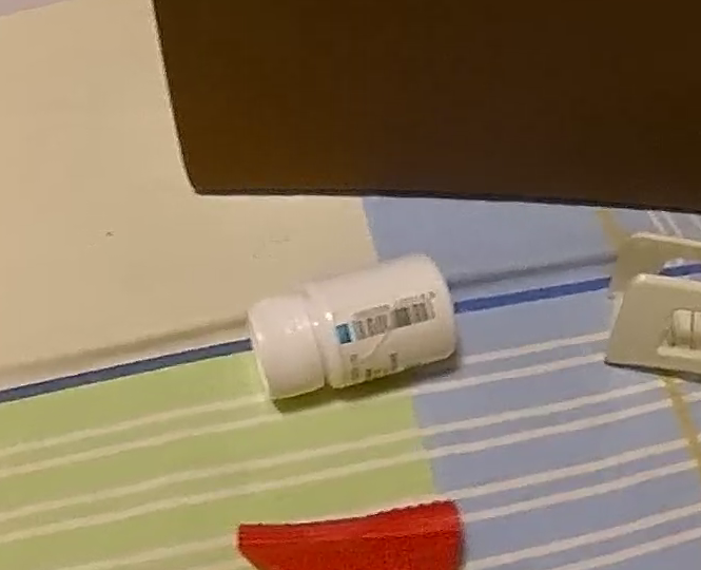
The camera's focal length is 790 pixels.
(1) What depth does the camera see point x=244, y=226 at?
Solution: roughly 8.8 in
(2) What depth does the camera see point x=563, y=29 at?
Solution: roughly 6.9 in
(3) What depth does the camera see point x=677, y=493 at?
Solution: roughly 7.1 in
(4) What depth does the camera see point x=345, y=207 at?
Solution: roughly 9.0 in
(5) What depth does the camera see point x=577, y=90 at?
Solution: roughly 7.6 in
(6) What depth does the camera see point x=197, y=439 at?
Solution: roughly 7.3 in
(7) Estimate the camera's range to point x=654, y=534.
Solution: roughly 6.8 in
